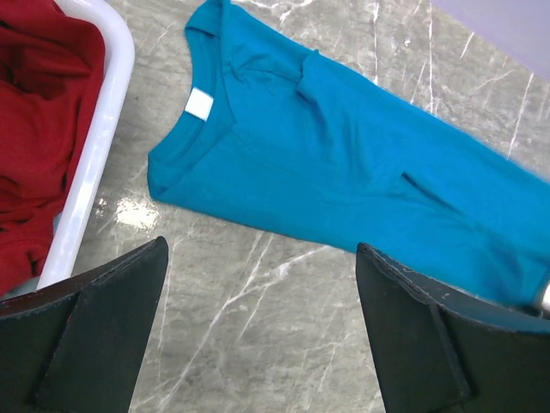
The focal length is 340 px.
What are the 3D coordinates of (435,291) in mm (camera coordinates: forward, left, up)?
(91, -44, -22)

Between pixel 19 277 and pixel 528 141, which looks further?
pixel 528 141

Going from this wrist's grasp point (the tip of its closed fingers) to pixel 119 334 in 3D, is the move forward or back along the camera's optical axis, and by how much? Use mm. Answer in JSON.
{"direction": "back", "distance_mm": 45}

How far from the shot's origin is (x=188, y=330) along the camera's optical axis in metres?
0.306

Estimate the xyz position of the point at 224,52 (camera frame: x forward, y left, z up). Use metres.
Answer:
(0.350, 0.051, 0.164)

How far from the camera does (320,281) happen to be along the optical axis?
0.364 meters

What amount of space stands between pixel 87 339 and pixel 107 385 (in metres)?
0.021

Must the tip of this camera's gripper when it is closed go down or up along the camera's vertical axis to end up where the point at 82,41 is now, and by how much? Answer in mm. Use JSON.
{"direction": "up", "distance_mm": 126}

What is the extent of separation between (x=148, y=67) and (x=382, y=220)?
0.306m

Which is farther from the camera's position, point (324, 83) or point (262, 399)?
point (324, 83)

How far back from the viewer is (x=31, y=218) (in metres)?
0.210

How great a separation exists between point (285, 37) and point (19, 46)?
26.1 centimetres

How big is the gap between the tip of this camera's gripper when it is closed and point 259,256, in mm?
195

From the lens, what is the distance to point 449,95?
0.488 meters

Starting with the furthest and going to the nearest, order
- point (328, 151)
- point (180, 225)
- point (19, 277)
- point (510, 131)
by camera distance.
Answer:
1. point (510, 131)
2. point (328, 151)
3. point (180, 225)
4. point (19, 277)

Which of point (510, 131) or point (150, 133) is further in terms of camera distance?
point (510, 131)

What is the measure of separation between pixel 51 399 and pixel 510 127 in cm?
65.2

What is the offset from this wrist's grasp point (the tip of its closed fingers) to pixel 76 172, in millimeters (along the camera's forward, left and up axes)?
(48, 110, 39)

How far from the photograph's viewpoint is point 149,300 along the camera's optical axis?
0.129m

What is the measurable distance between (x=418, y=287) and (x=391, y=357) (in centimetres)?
2.7

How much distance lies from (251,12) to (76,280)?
1.224ft

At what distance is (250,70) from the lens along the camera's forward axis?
0.360 metres

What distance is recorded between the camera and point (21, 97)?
0.727 ft

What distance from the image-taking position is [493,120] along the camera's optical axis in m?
0.521

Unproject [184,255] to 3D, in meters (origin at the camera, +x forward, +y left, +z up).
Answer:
(0.314, 0.083, -0.043)

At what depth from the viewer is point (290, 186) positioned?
363mm

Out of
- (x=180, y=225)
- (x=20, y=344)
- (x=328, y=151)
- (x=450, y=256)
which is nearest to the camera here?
(x=20, y=344)
